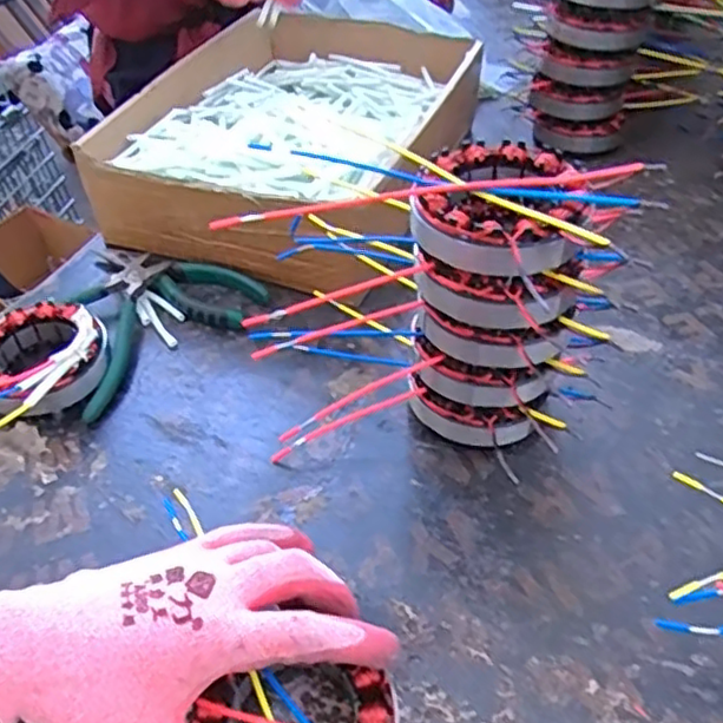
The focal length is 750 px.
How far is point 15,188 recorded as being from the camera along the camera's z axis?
1.246 meters

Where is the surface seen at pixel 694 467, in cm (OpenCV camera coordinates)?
(19.3, 6.2, 44.4)

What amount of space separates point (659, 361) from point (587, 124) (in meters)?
0.280

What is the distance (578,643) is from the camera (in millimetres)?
370

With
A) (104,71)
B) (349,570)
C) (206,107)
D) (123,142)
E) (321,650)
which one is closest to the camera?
(321,650)

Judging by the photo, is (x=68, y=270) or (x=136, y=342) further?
(x=68, y=270)

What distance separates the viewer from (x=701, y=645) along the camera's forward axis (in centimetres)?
36.8

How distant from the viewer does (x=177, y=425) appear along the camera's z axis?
0.473m

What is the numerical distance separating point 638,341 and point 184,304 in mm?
322

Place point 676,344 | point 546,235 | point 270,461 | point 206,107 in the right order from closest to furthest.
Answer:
point 546,235 → point 270,461 → point 676,344 → point 206,107

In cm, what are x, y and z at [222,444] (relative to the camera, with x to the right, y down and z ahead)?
(-8.7, 5.1, 46.3)

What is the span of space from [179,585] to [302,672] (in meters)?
0.090

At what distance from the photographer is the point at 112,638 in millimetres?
286

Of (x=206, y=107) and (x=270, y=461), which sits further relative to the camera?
(x=206, y=107)

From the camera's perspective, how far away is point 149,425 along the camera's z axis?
1.559 feet

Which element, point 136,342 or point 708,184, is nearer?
point 136,342

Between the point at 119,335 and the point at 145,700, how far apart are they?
296mm

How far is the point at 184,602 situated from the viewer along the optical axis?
0.301 m

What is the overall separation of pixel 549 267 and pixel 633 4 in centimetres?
38.1

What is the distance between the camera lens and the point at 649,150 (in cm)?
70.6

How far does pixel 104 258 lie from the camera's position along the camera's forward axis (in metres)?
0.594

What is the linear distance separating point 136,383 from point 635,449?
12.66 inches

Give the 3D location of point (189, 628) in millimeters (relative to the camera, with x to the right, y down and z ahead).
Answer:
(-68, 105, 295)
